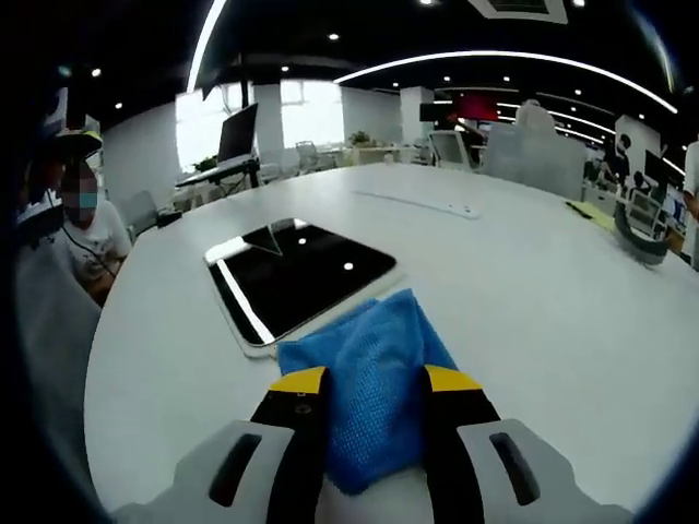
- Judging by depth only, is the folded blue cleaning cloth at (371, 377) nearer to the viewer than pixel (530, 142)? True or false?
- True.
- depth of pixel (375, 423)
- 76 mm.
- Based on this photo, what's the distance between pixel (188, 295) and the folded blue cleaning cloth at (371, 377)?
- 226 mm.
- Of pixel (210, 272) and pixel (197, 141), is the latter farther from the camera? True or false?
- True.
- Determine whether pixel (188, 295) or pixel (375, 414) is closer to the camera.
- Pixel (375, 414).
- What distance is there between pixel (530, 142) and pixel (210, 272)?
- 1112 mm.
